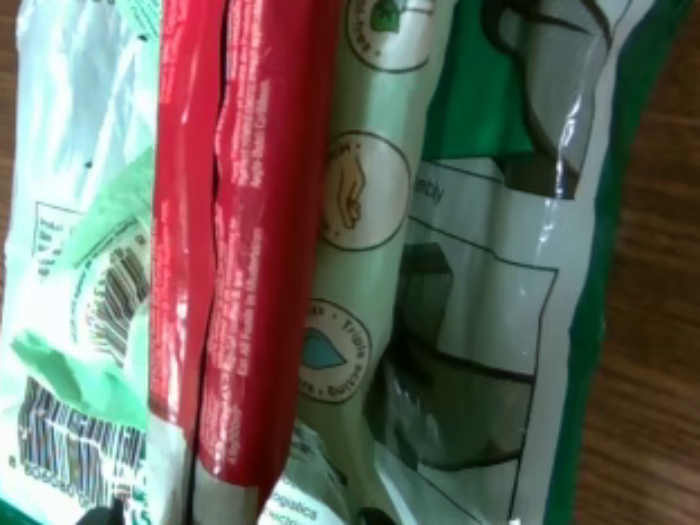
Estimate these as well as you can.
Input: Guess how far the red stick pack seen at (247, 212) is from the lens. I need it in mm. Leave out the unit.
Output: 73
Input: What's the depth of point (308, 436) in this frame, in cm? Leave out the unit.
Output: 9.8
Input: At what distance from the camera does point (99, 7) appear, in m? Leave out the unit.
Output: 0.134
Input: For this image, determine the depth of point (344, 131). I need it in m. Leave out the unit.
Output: 0.080
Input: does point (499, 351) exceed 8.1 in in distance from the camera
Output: No
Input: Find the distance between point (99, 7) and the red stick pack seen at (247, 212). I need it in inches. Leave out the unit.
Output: 3.3
